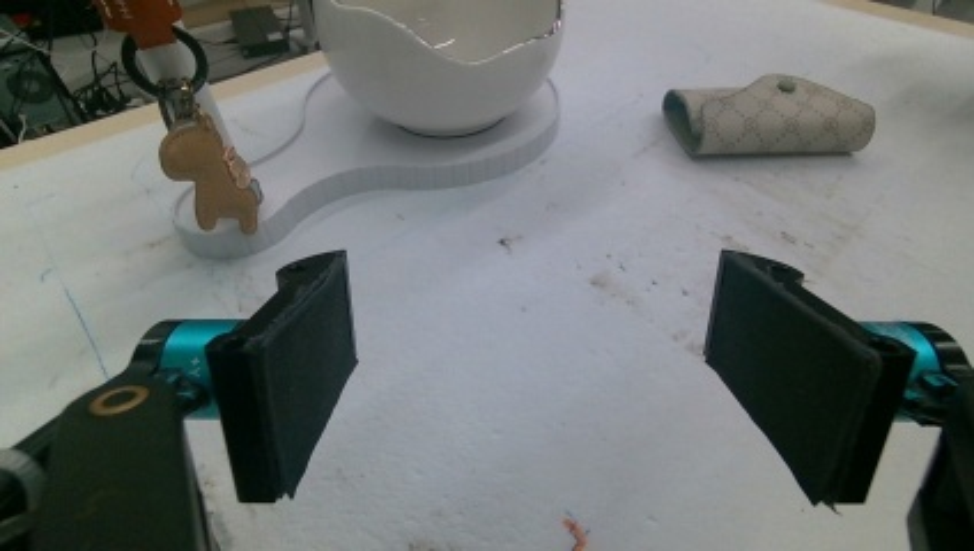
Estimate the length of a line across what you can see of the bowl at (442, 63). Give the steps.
True size ≈ 11.7 cm
Opposite edges: (331, 68), (550, 68)
Size in pixels = 550 − 331 = 219 px
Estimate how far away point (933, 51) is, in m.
0.460
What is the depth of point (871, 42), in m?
0.477
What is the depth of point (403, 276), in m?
0.234
